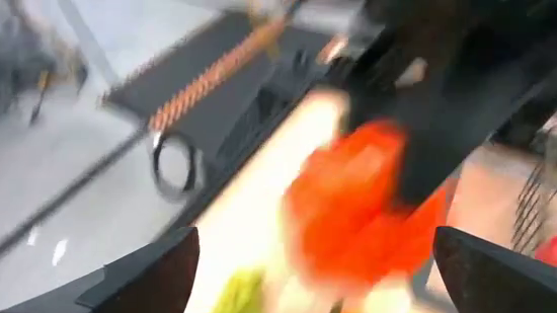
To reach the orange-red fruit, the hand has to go right.
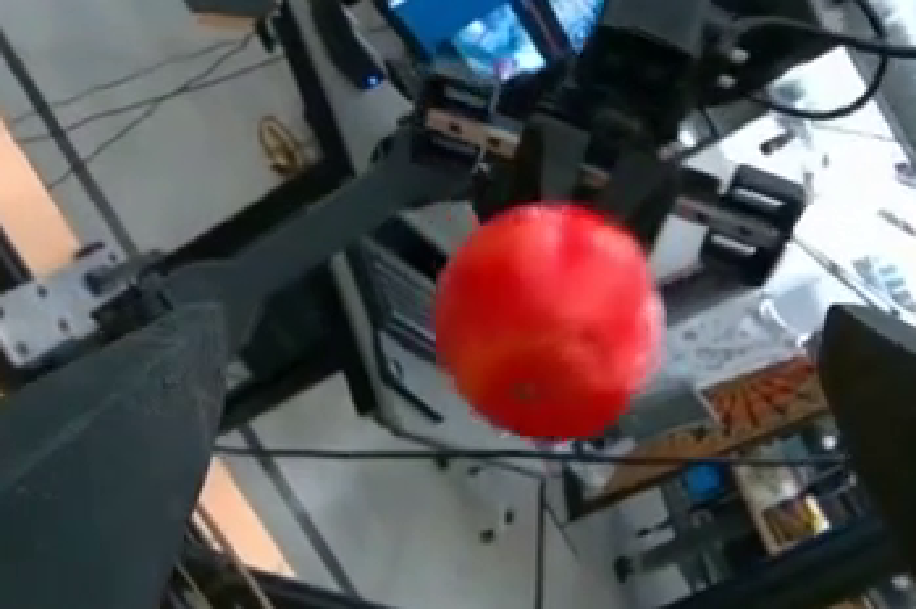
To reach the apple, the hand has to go right.
